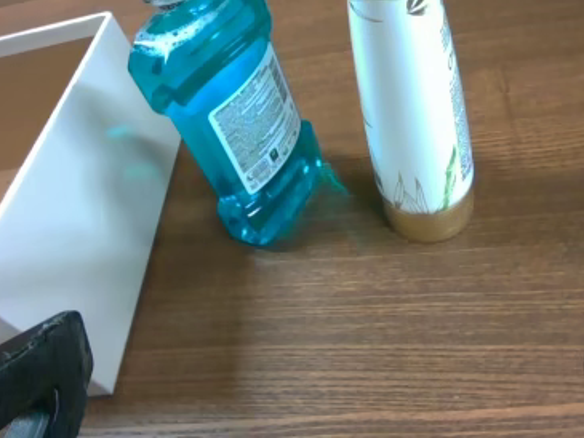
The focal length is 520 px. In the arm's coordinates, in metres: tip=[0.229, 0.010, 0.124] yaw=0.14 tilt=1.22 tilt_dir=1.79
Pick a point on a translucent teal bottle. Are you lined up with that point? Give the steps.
Translucent teal bottle: pixel (205, 71)
Going straight down, the gripper lands: below the image
Offset right in the image ≈ -0.068 m
Offset up in the image ≈ 0.132 m
Image right, in the arm's axes = (cos(yaw), sin(yaw)) = (cos(0.14), sin(0.14)) = (0.990, 0.140)
Image up, in the arm's axes = (-sin(yaw), cos(yaw)) = (-0.140, 0.990)
Move = offset right × image right + offset up × image up = -0.068 × (0.990, 0.140) + 0.132 × (-0.140, 0.990) = (-0.086, 0.121) m
New position = tip + move = (0.229, 0.010) + (-0.086, 0.121) = (0.143, 0.131) m
Length of the move = √((-0.086)² + 0.121²) = 0.148 m
Lined up (within 0.02 m)? 0.148 ≥ 0.02, so no
